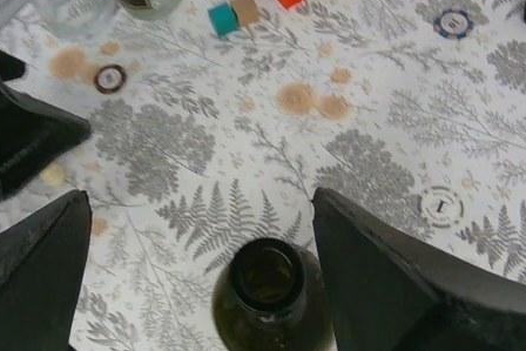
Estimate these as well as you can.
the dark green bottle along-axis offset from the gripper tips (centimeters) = 0.6
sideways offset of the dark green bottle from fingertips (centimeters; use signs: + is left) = -3.4
